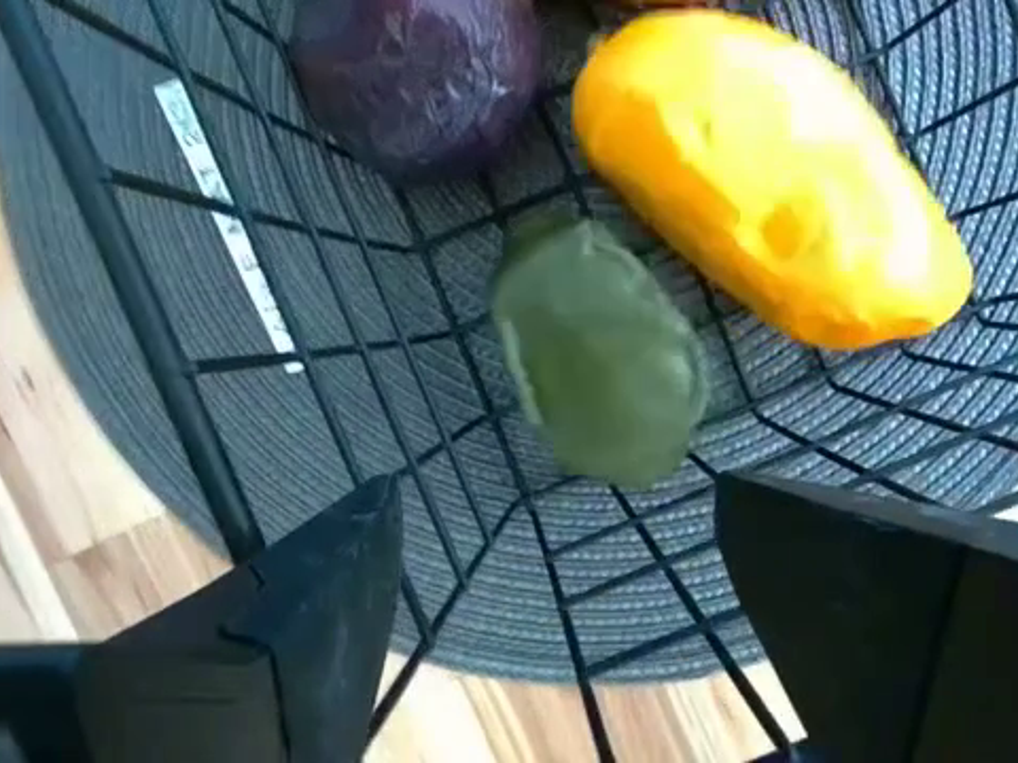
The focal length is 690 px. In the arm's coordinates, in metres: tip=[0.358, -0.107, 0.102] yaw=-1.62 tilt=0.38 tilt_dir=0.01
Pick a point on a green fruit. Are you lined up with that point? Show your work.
Green fruit: pixel (603, 363)
Going straight down, the gripper lands at: (546, 459)
Error right in the image ≈ 0.014 m
Error up in the image ≈ 0.025 m
Image right, in the arm's axes = (cos(yaw), sin(yaw)) = (cos(-1.62), sin(-1.62)) = (-0.049, -0.999)
Image up, in the arm's axes = (-sin(yaw), cos(yaw)) = (0.999, -0.049)
Move = error right × image right + error up × image up = 0.014 × (-0.049, -0.999) + 0.025 × (0.999, -0.049) = (0.024, -0.015) m
New position = tip + move = (0.358, -0.107) + (0.024, -0.015) = (0.382, -0.122) m
Distance to move = √(0.024² + (-0.015)²) = 0.028 m
Lined up (within 0.02 m)? 0.028 ≥ 0.02, so no
